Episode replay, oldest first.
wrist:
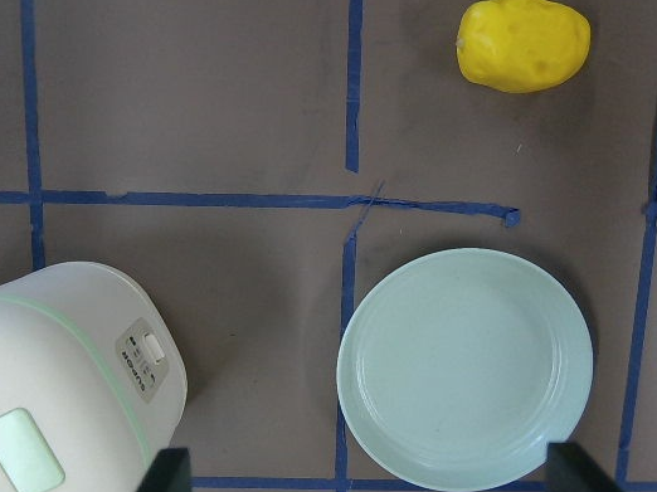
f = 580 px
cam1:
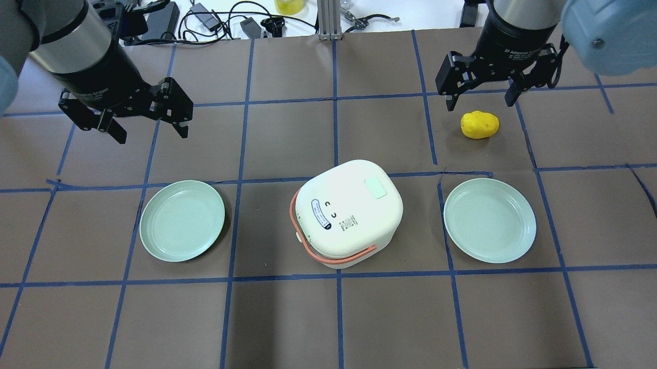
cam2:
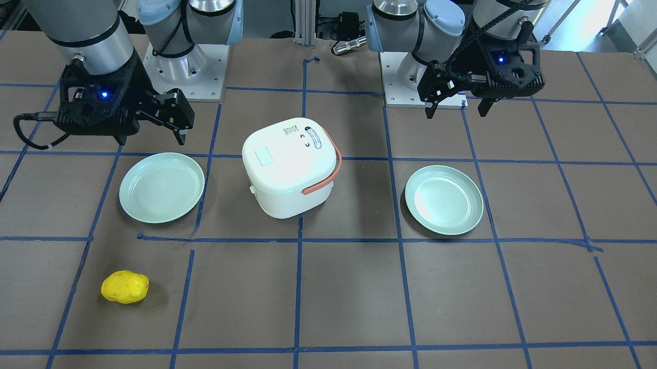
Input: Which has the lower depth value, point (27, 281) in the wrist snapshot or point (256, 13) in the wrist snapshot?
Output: Point (27, 281) in the wrist snapshot
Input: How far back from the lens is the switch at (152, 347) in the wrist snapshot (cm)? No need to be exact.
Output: 39 cm
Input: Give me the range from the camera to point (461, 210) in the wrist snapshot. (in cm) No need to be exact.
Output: 46 cm
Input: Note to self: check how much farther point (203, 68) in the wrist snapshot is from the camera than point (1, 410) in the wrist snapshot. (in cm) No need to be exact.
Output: 15 cm
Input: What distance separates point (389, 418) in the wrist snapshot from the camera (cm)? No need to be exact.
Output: 47 cm
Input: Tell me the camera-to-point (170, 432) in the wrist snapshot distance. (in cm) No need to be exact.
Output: 39 cm
